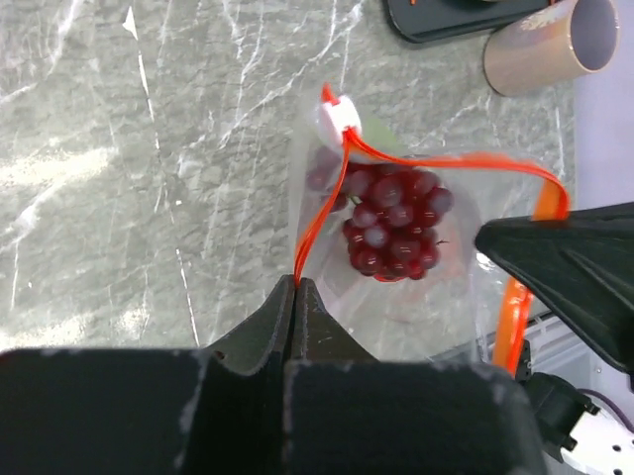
[request] What depth would a depth sensor at the camera report for pixel (446, 128)?
[reply] 48.9 centimetres
[request] What's the camera depth reading for pixel (519, 88)?
[reply] 49.1 centimetres
[request] Depth comparison between pixel (521, 320) and pixel (37, 117): which is farther?
[reply] pixel (37, 117)
